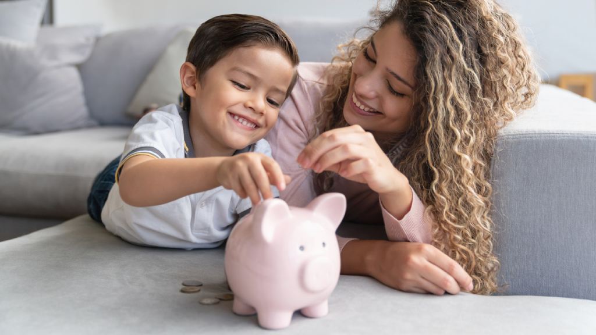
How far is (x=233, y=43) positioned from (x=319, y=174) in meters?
0.36

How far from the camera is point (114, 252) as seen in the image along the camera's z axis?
111cm

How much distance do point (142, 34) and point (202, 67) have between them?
152 centimetres

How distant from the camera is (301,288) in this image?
75cm

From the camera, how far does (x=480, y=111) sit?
111 centimetres

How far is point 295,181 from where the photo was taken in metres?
1.25

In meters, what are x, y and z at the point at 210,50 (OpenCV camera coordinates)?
(-0.19, -0.25, 1.21)

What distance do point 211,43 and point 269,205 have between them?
23.2 inches

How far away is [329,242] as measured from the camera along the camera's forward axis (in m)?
0.79

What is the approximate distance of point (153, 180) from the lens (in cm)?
89

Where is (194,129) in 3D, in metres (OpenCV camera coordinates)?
(-0.23, -0.08, 1.25)

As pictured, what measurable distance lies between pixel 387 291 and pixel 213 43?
0.63 metres

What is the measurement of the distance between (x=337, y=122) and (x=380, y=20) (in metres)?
0.25

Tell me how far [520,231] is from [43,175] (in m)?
1.59

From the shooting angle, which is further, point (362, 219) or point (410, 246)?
point (362, 219)

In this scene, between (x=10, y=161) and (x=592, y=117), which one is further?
(x=10, y=161)

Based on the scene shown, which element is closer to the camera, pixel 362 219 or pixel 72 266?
pixel 72 266

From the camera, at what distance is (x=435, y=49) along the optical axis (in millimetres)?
1081

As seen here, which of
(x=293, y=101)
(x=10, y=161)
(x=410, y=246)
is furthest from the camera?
(x=10, y=161)

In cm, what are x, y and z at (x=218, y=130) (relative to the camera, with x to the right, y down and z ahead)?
(-16, -8, 117)

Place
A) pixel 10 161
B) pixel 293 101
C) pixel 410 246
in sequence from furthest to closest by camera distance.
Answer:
pixel 10 161 > pixel 293 101 > pixel 410 246

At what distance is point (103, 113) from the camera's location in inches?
102

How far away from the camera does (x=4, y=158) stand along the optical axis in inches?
79.4
